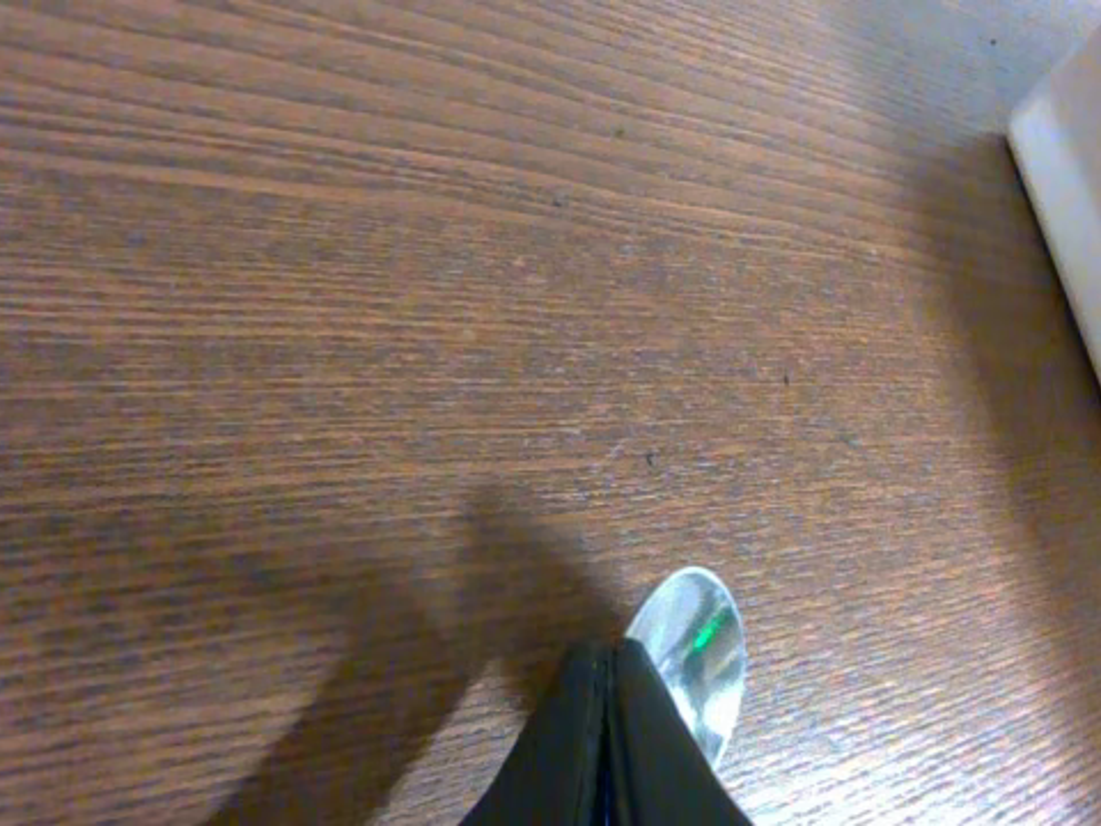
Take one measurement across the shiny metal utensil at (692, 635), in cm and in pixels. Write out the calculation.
True size ≈ 2.5 cm
Edges: (659, 585), (739, 708)
Size in pixels = √((739 − 659)² + (708 − 585)²) = 147 px
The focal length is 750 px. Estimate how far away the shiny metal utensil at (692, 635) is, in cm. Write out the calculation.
Distance = focal length × true size ÷ size in pixels = 750 × 2.5 ÷ 147 = 12.8 cm
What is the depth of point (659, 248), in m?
0.147
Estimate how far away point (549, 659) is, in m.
0.111
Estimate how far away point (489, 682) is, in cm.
10.6
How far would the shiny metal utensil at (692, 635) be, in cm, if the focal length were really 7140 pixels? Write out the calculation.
Distance = focal length × true size ÷ size in pixels = 7140 × 2.5 ÷ 147 = 121.4 cm
